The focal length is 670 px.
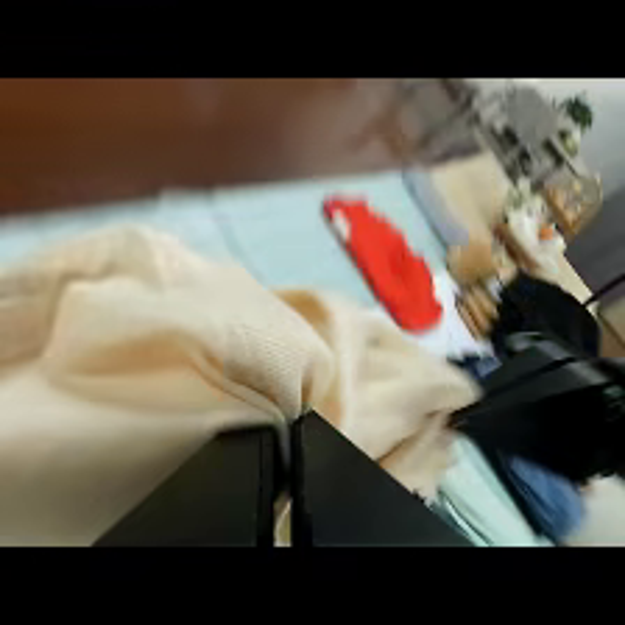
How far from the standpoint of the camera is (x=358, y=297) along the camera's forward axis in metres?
1.288

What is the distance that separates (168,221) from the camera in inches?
39.53

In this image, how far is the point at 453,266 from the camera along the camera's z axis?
179.7 centimetres

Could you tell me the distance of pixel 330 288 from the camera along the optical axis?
1231mm

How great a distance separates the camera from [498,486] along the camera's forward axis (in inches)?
46.50

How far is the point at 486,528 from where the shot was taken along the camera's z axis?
3.508ft

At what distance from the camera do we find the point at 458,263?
1.797 metres
